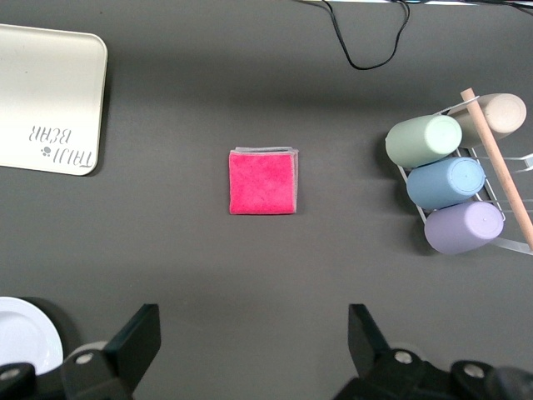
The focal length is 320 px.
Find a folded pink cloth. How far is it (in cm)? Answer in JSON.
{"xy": [262, 181], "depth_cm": 58.4}
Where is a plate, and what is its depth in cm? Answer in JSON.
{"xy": [24, 334], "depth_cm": 63.3}
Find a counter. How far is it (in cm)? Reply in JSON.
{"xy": [332, 99], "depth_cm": 59.0}
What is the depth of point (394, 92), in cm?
58.4
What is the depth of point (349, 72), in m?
0.587
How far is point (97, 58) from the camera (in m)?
0.608
